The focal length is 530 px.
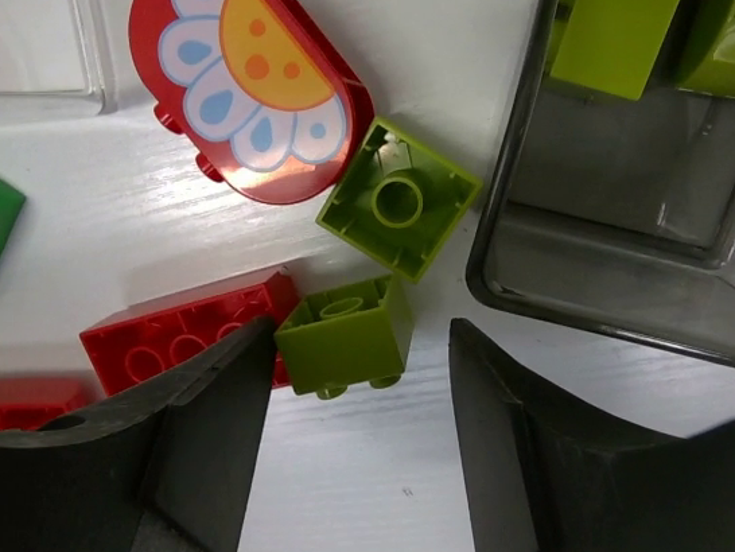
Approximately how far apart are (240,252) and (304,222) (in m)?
0.024

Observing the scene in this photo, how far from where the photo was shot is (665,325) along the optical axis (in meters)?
0.095

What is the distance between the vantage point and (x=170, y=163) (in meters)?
0.164

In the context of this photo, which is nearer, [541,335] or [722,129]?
[722,129]

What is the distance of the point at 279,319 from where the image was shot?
0.154 meters

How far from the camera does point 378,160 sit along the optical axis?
0.137 meters

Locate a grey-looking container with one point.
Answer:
(504, 214)

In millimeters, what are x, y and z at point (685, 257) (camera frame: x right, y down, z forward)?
(90, -5, 147)

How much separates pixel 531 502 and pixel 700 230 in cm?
11.3

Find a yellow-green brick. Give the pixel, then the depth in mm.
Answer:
[343,335], 139 mm

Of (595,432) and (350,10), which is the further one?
(350,10)

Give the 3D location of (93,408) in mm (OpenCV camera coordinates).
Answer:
(-44, 21, 86)

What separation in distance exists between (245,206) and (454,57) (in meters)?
0.076

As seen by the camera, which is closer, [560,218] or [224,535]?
[224,535]

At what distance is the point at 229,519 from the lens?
0.109m

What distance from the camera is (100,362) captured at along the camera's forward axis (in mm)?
166

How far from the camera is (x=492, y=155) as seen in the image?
5.80 inches

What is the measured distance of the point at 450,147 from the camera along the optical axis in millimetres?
149

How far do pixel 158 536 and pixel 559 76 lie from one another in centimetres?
11.1
